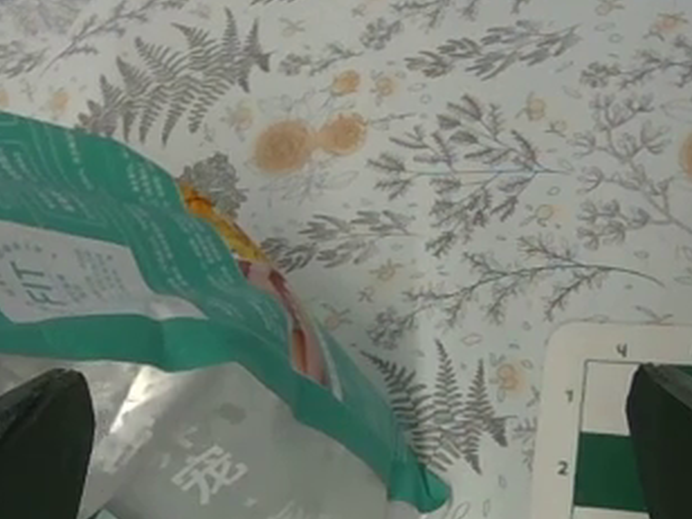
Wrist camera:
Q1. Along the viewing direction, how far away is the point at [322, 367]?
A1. 0.39 m.

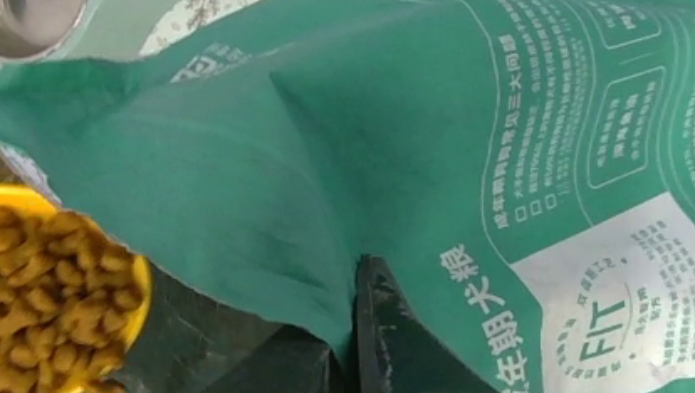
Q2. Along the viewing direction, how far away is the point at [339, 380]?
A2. 0.09 m.

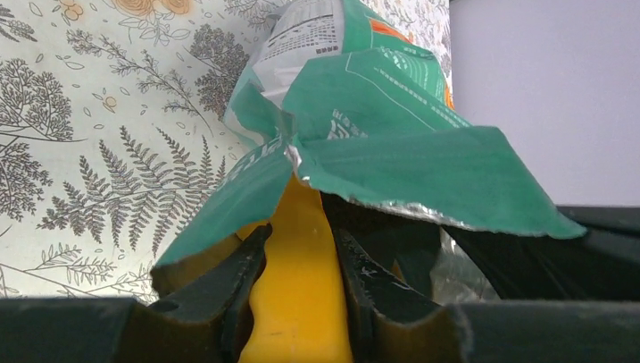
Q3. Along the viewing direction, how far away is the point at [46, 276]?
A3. 0.24 m.

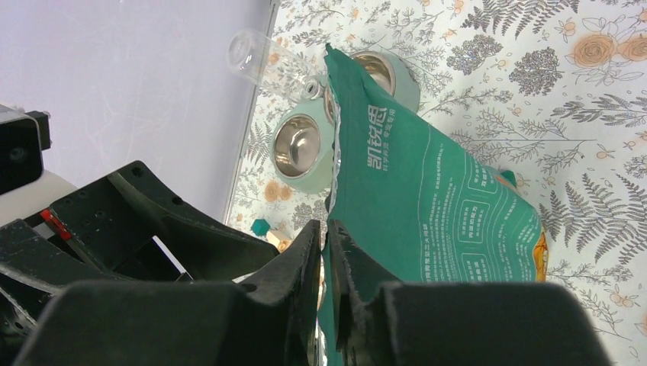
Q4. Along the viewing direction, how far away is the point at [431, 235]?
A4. 0.22 m.

